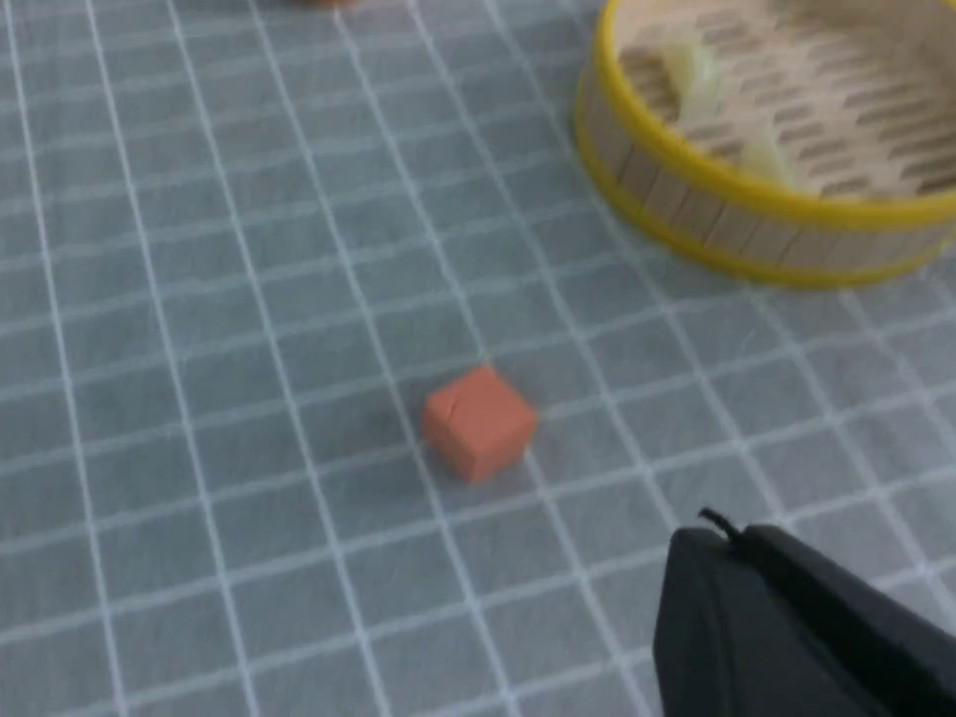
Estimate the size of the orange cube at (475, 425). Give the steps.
Real size: about 4.3 cm
Edges: (444, 457), (514, 387)
Size in pixels = sqrt((514 - 444)^2 + (457 - 387)^2) = 99 px
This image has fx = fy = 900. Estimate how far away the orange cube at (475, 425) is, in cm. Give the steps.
Depth = focal length * real size / size in pixels = 900 * 4.3 / 99 = 39.1 cm
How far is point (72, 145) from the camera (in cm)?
50.1
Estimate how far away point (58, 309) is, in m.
0.444
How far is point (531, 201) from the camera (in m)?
0.491
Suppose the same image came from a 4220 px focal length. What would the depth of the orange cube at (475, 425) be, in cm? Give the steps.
Depth = focal length * real size / size in pixels = 4220 * 4.3 / 99 = 183.3 cm
